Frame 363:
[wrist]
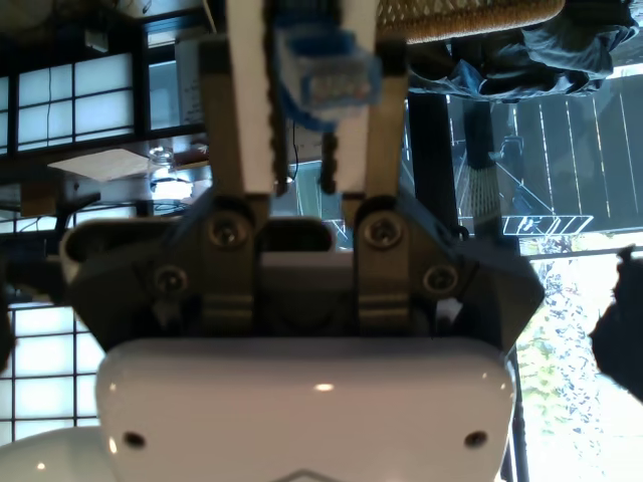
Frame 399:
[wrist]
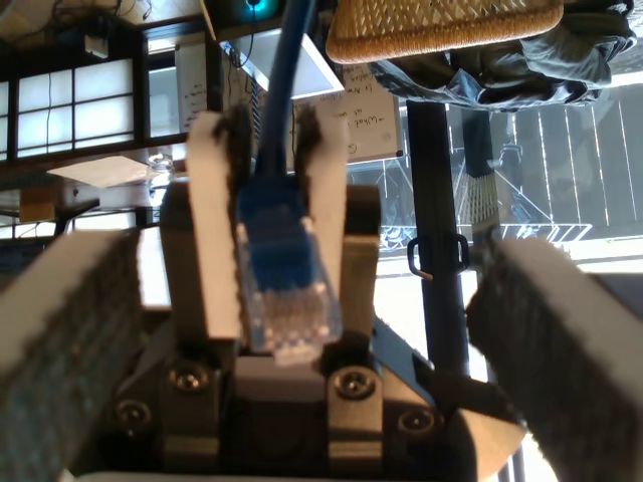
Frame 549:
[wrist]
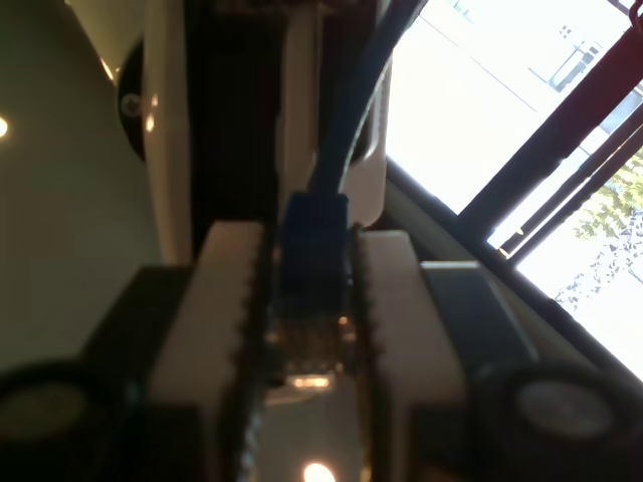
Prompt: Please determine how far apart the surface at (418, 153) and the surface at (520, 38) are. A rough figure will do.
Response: Best guess: 0.7m.

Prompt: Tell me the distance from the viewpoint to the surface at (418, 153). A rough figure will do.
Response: 2.9m from the camera.

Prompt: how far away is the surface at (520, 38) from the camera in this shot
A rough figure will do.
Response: Approximately 2.7m.

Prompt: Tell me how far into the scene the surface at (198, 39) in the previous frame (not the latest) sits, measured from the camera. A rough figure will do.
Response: 2.5m.

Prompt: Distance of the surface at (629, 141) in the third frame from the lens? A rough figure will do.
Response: Close to 2.7m.

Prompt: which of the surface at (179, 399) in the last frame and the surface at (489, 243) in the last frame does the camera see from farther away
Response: It would be the surface at (489, 243) in the last frame.

